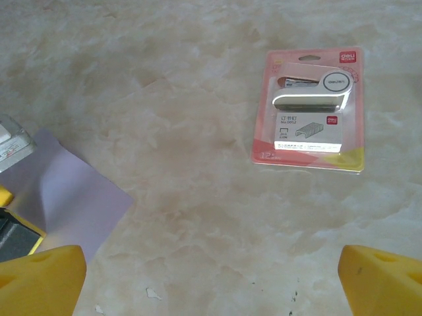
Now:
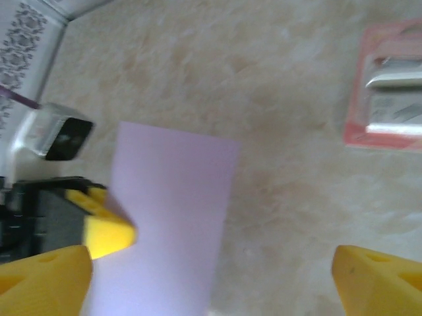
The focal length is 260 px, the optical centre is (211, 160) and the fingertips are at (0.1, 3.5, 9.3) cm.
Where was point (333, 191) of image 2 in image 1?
[243, 212]
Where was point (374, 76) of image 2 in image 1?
[279, 94]
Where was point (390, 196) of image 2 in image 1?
[297, 214]
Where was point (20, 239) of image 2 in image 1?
out of view
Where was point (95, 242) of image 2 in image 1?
out of view
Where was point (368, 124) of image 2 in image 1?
[275, 140]
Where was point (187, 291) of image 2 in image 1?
out of view
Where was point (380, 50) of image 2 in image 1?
[283, 71]
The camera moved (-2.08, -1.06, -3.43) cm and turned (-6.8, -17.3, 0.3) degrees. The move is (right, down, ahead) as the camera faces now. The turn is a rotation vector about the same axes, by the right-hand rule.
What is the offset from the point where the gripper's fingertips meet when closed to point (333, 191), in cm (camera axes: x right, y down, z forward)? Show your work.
In image 1: (243, 212)
Lens distortion: small
Without the rotation = (243, 212) rotated by (6.8, 17.3, -0.3) degrees = (327, 183)
Shift in y = 183 - 191 = -8 px, too small to triangulate
Estimated depth ~ 24.7 cm
Right of the camera = (x - centre x) * depth / focal length = (333 - 211) * 24.7 / 260 = 11.6 cm
Down from the camera = (y - centre y) * depth / focal length = (191 - 160) * 24.7 / 260 = 2.9 cm
Offset = (right, down, depth) - fingertips = (11.6, 2.9, 24.7) - (0.1, 3.5, 9.3) = (11.5, -0.6, 15.4) cm
Is that point where the fingertips would close? no
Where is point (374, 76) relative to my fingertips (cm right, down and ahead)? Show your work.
In image 1: (279, 94)
Lens distortion: small
Without the rotation = (279, 94) rotated by (6.8, 17.3, -0.3) degrees = (378, 47)
Shift in y = 47 - 76 = -29 px
Pixels from centre = 47 - 160 = -113 px
Depth = (focal length * move down - pixels from centre * move ahead) / shift = (260 * (-1.06) - (-113) * (-3.43)) / (-29) = (-275.6 - 387.59) / (-29) = -663.19 / (-29) = 22.9 cm
Right of the camera ~ 14.6 cm
Down from the camera ~ -7.6 cm
Offset = (right, down, depth) - fingertips = (14.6, -7.6, 22.9) - (0.1, 3.5, 9.3) = (14.5, -11.1, 13.6) cm
Is that point where the fingertips would close? no
